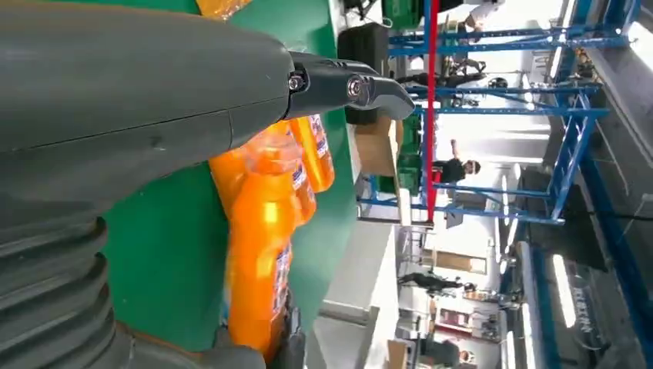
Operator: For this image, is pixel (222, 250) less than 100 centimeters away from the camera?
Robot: Yes
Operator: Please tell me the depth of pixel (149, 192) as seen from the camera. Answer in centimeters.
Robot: 35.6 centimeters
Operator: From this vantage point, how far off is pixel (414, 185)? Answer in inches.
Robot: 129.1 inches
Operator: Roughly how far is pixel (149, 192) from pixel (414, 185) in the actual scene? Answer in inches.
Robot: 121.9 inches
